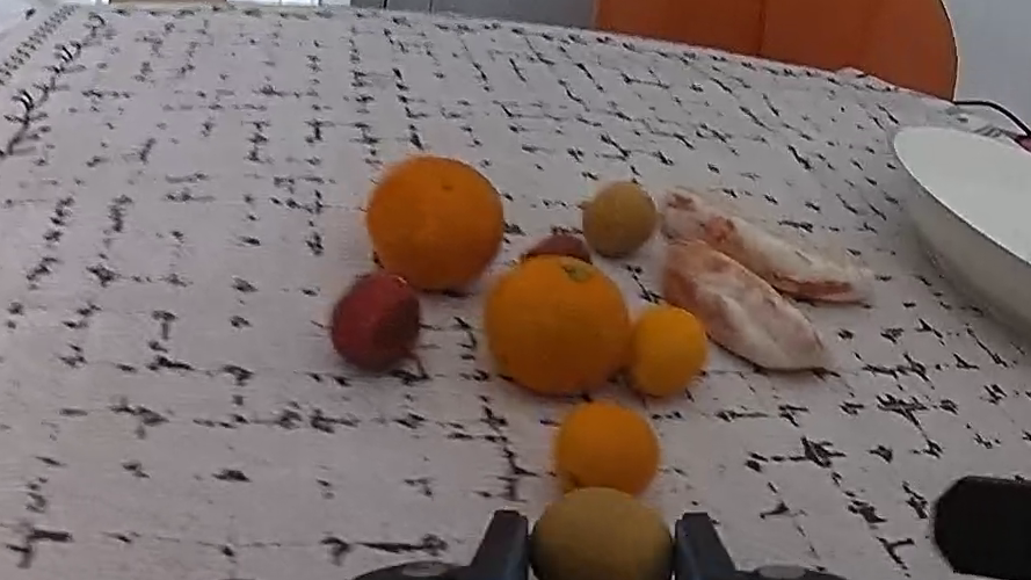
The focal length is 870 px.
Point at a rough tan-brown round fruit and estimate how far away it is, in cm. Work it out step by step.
Pixel: (617, 222)
Edge pixels: (595, 195), (644, 244)
Size in the image = sqrt((644 - 595)^2 + (244 - 195)^2) = 69 px
Actual size: about 2.5 cm
Depth = focal length * actual size / size in the image = 870 * 2.5 / 69 = 31.5 cm
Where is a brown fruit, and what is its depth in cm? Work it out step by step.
Pixel: (379, 311)
Edge pixels: (375, 272), (375, 370)
Size in the image = 370 - 272 = 98 px
Actual size: about 2.6 cm
Depth = focal length * actual size / size in the image = 870 * 2.6 / 98 = 23.1 cm
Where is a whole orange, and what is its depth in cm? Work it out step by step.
Pixel: (437, 217)
Edge pixels: (374, 186), (493, 257)
Size in the image = sqrt((493 - 374)^2 + (257 - 186)^2) = 139 px
Actual size: about 4.2 cm
Depth = focal length * actual size / size in the image = 870 * 4.2 / 139 = 26.3 cm
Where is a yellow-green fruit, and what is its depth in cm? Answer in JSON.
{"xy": [599, 546], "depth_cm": 14.1}
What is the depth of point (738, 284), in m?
0.270
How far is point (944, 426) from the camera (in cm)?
26.3
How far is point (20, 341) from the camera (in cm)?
19.3
